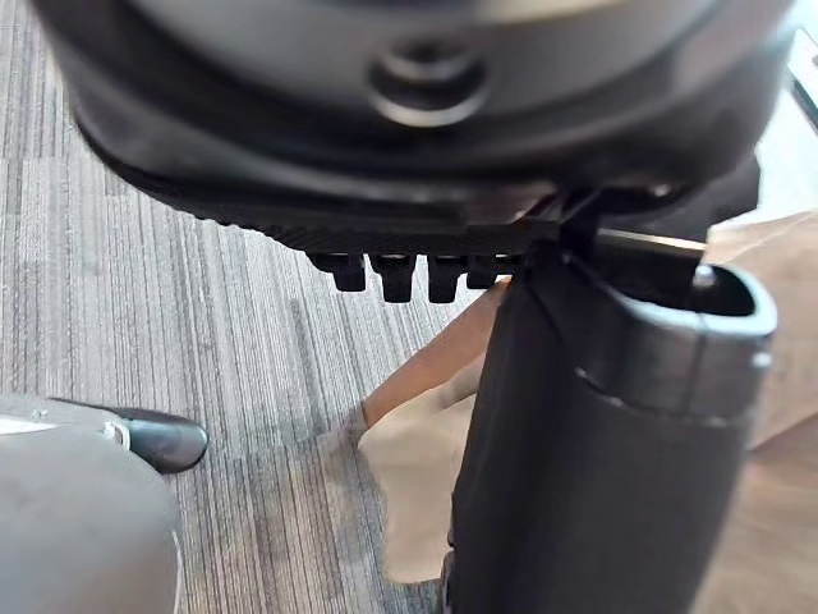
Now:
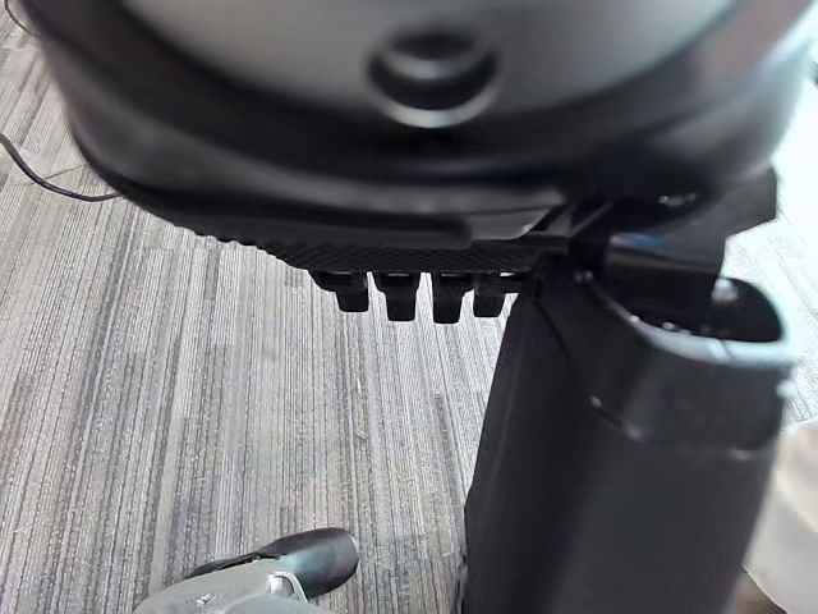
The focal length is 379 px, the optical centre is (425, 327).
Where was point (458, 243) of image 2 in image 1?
on the gripper
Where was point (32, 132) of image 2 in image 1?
out of view
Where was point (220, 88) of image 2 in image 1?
on the gripper
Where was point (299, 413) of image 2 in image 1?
[132, 326]
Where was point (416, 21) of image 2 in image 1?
moved
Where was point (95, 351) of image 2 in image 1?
out of view
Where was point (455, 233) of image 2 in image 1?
on the gripper
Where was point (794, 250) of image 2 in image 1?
hidden
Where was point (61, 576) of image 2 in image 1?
out of view
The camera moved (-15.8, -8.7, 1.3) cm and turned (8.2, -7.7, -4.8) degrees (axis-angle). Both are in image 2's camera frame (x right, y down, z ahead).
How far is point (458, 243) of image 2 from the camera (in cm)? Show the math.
In image 1: it moves with the camera, so can't triangulate
Estimated depth ≈ 6.0 cm
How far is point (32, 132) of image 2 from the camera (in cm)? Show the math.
In image 1: out of view, so can't triangulate
Estimated depth ≈ 70.1 cm
